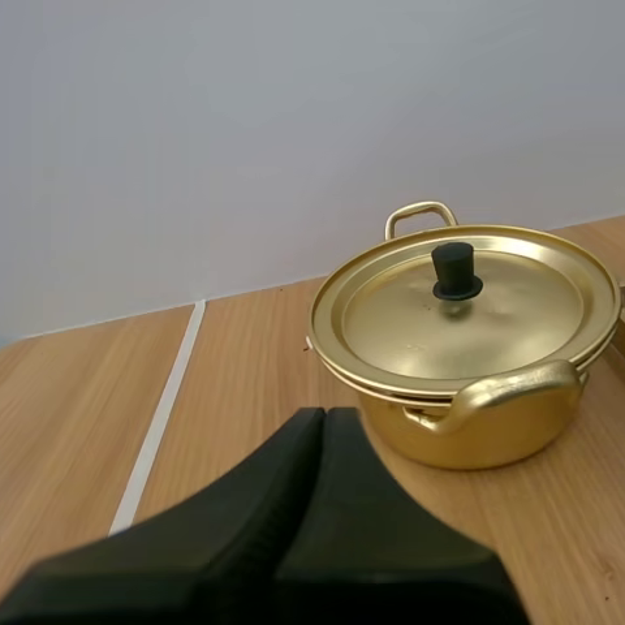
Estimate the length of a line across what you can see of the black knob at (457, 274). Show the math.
True size ≈ 3.1 cm
Opposite edges: (455, 242), (459, 299)
Size in the image = √((459 - 455)² + (299 - 242)²) = 57 px
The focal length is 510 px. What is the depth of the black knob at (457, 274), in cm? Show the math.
Distance = focal length × true size / size in the image = 510 × 3.1 / 57 = 27.7 cm
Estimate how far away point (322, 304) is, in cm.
30.4
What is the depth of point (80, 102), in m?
0.393
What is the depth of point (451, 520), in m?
0.250
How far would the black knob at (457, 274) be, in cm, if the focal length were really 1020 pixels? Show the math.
Distance = focal length × true size / size in the image = 1020 × 3.1 / 57 = 55.5 cm
